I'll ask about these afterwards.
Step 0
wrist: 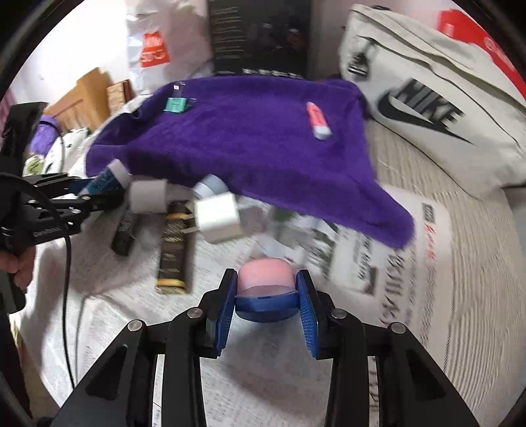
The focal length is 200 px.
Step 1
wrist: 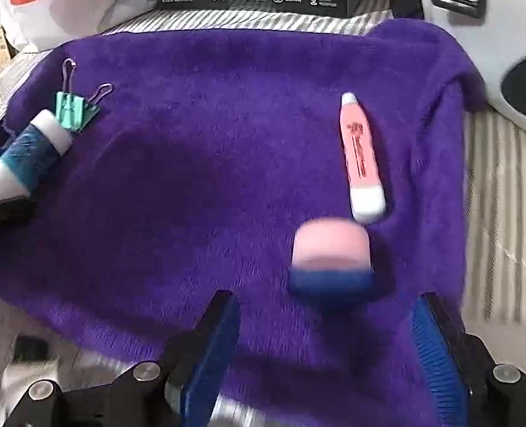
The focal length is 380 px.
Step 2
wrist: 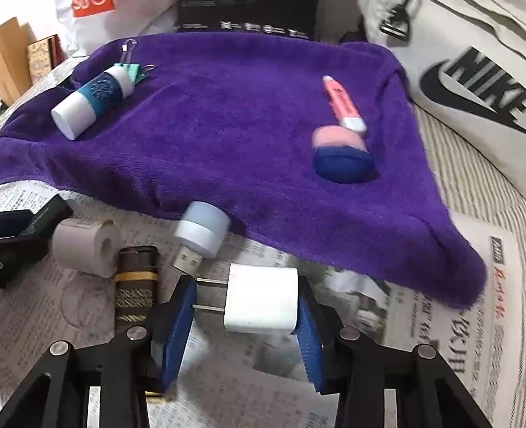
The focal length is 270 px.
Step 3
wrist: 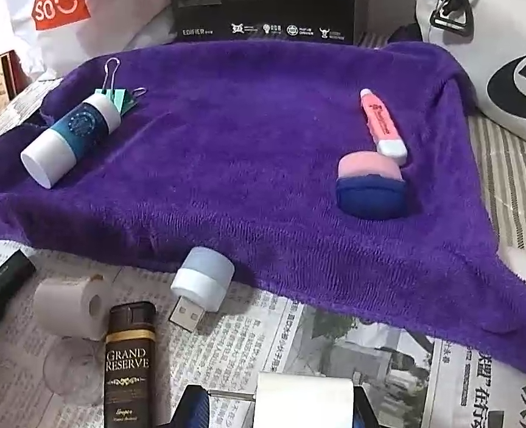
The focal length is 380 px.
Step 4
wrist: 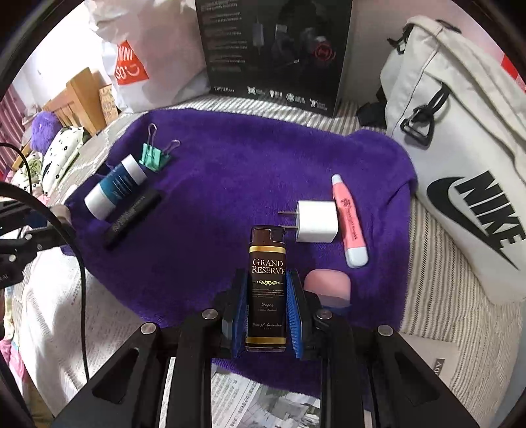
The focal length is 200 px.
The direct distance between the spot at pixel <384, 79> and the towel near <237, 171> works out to 233 mm.
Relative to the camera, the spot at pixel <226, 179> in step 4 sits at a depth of 193 mm.
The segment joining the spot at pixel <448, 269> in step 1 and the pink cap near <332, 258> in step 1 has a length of 48 mm.
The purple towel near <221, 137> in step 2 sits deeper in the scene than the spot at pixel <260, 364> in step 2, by 76 mm.
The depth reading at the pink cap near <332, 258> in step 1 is 152 mm.
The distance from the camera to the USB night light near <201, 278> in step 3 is 152 mm.
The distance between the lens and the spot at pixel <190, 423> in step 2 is 86 mm.
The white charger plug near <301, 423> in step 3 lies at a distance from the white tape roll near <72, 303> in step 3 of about 109 mm.
